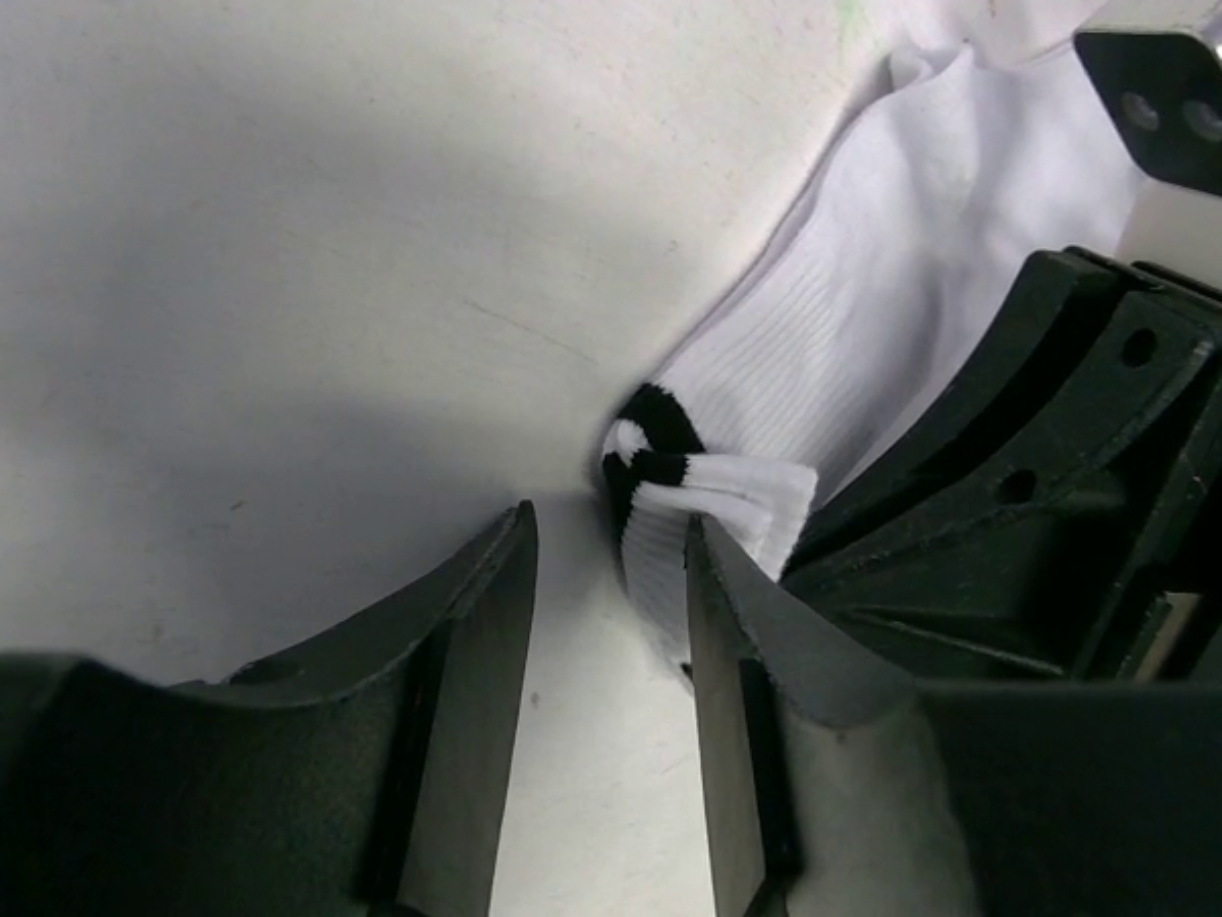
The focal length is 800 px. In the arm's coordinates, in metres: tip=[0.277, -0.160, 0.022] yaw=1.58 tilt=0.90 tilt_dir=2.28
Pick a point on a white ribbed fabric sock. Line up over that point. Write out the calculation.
White ribbed fabric sock: at (976, 168)
Going straight down, the gripper lands at: (564, 504)
Offset right in the picture ≈ 0.140 m
Offset up in the picture ≈ 0.062 m
Picture right, in the arm's axes = (cos(yaw), sin(yaw)) = (cos(1.58), sin(1.58)) = (-0.009, 1.000)
Picture up, in the arm's axes = (-sin(yaw), cos(yaw)) = (-1.000, -0.009)
Move = offset right * picture right + offset up * picture up = 0.140 * (-0.009, 1.000) + 0.062 * (-1.000, -0.009) = (-0.063, 0.139) m
Target = tip + move = (0.277, -0.160) + (-0.063, 0.139) = (0.214, -0.021) m
Distance to move = sqrt((-0.063)^2 + 0.139^2) = 0.153 m
Already lined up (within 0.02 m)? 0.153 >= 0.02, so no
